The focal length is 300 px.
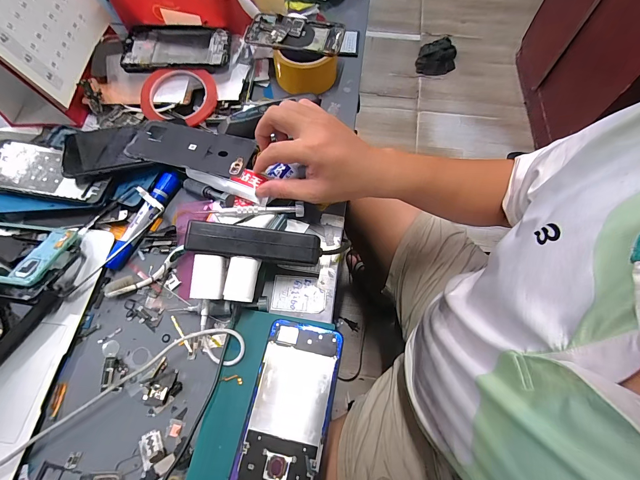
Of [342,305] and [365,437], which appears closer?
[365,437]

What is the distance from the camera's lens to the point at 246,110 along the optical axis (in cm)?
40.4

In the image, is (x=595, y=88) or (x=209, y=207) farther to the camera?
(x=595, y=88)

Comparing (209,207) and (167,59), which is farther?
(167,59)

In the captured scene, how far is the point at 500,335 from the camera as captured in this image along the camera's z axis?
0.286 m

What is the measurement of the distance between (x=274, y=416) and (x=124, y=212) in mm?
293

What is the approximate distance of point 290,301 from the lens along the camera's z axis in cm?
33.6

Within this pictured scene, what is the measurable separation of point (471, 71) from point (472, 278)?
152.8 centimetres

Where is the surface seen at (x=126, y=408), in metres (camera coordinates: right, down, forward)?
(-0.187, 0.163, 0.293)

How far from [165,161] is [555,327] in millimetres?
431

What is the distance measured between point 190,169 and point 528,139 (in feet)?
4.869

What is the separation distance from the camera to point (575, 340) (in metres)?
0.213

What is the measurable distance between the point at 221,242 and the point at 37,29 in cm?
39.3

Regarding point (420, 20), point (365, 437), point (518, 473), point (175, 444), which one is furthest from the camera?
point (420, 20)

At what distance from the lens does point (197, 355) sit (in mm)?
311

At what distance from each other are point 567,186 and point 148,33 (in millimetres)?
585

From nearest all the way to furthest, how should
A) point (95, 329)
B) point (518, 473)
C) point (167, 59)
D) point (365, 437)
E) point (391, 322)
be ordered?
1. point (518, 473)
2. point (95, 329)
3. point (167, 59)
4. point (365, 437)
5. point (391, 322)

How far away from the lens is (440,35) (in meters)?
1.624

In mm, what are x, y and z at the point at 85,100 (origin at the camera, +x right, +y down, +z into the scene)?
(-334, -199, 432)

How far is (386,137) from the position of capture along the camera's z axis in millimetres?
1383

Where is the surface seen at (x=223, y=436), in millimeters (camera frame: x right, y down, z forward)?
(-86, 174, 269)

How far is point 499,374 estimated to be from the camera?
0.272 m

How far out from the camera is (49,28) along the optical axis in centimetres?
40.3
